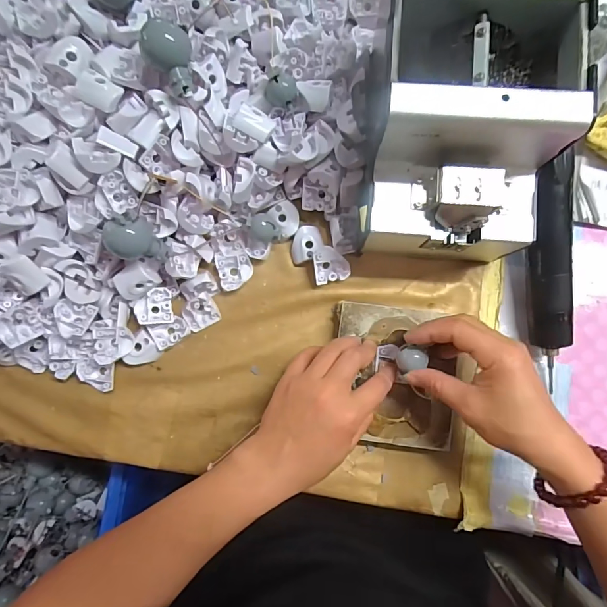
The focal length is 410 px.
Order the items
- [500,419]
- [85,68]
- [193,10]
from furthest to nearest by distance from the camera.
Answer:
[193,10]
[85,68]
[500,419]

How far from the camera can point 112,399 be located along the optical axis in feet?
1.243

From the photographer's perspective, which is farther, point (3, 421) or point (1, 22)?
point (3, 421)

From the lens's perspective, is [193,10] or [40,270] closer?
[40,270]

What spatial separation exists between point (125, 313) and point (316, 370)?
188 millimetres

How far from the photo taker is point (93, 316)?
362 mm

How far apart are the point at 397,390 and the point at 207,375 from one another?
0.172 meters

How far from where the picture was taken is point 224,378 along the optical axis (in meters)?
0.378

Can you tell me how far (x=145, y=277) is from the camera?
353mm

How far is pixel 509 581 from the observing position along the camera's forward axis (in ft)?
1.901

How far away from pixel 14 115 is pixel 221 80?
0.551ft

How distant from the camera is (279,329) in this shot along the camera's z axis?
0.381 meters

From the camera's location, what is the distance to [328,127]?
34.8 cm

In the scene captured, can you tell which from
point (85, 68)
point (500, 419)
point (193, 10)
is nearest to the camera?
point (500, 419)

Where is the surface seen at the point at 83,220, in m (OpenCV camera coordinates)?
(-0.178, -0.068, 0.334)

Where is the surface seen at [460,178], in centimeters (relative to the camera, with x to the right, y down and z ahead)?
(11.1, -8.8, 29.0)

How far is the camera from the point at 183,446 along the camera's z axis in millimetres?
375

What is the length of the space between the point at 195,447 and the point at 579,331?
1.200 feet

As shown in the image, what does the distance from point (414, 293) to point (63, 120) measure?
32.5cm

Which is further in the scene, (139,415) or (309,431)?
(139,415)

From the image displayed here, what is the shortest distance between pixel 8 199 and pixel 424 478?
0.411 metres

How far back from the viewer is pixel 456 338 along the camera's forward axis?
0.283 m

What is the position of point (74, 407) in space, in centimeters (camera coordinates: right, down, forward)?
(-21.3, 9.6, 38.3)
